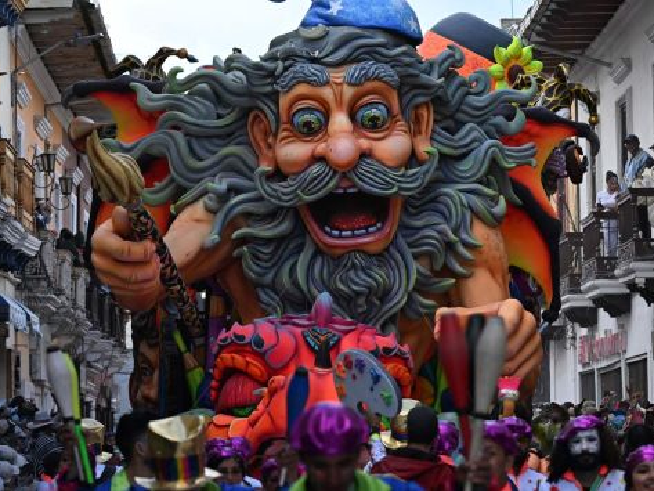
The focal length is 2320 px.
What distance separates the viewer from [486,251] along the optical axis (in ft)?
47.5

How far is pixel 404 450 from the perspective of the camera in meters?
9.69

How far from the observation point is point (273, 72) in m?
14.4

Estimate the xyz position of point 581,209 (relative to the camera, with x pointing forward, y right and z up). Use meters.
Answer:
(41.16, 4.52, 0.64)

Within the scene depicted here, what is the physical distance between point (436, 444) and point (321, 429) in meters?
4.36

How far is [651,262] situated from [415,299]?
18.0 meters

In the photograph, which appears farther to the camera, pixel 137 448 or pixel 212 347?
pixel 212 347

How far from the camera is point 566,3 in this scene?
1386 inches

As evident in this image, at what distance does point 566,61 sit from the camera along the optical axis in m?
38.4

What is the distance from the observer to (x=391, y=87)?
14.3 meters

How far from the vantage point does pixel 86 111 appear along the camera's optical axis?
40717 millimetres

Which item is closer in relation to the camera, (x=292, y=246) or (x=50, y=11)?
(x=292, y=246)

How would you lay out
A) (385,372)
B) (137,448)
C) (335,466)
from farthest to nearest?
(385,372), (137,448), (335,466)

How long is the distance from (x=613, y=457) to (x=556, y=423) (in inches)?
253

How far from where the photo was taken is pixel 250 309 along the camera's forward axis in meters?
14.8

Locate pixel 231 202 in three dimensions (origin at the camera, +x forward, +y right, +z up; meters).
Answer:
(14.43, -0.59, 0.27)

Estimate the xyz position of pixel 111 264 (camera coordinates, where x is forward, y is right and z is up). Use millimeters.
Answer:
(13736, -1276, -115)

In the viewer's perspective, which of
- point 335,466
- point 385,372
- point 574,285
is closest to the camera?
point 335,466

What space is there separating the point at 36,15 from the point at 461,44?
23.4m

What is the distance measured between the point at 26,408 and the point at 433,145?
1013cm

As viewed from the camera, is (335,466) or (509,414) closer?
(335,466)

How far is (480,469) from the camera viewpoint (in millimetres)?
7372

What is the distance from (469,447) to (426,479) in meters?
2.11
